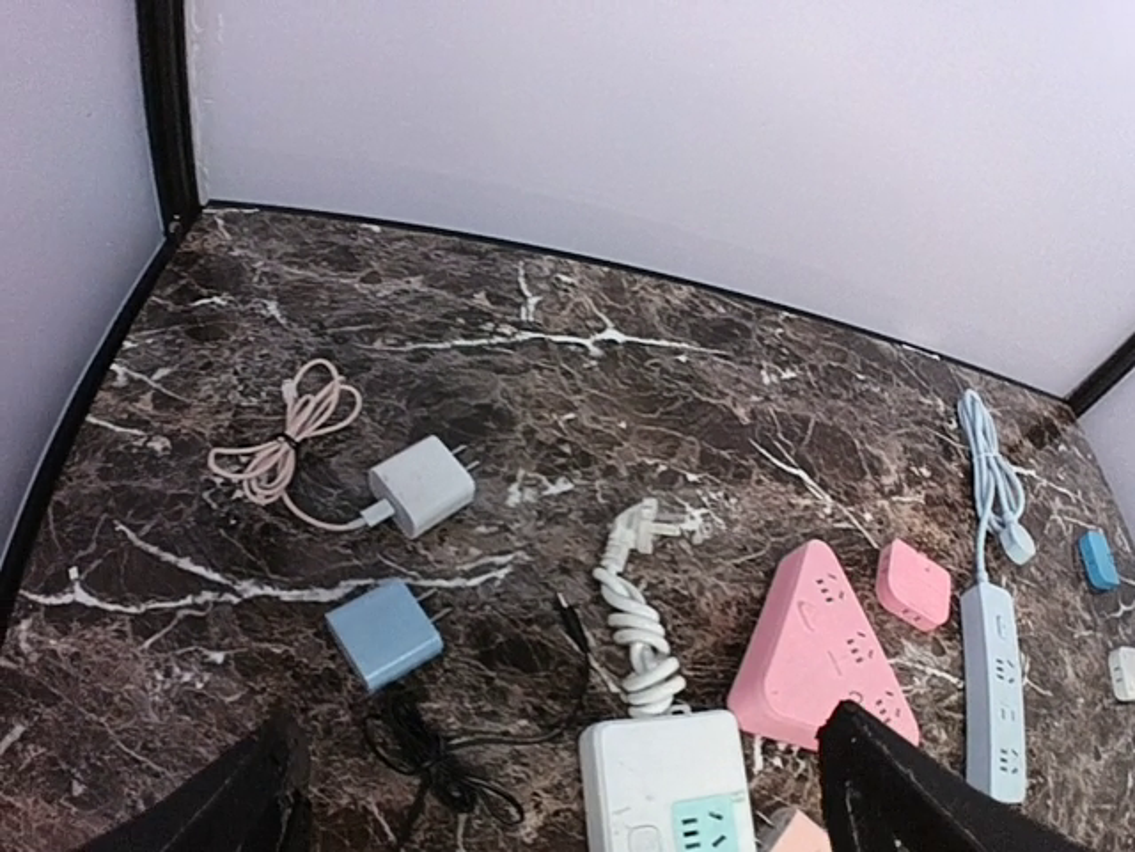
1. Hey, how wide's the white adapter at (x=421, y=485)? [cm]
4.3 cm or so.
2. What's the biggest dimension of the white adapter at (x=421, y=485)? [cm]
6.3 cm end to end.
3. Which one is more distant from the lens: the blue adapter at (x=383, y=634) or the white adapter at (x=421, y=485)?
Looks like the white adapter.
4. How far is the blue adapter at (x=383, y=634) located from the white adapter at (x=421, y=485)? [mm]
I'd say 84 mm.
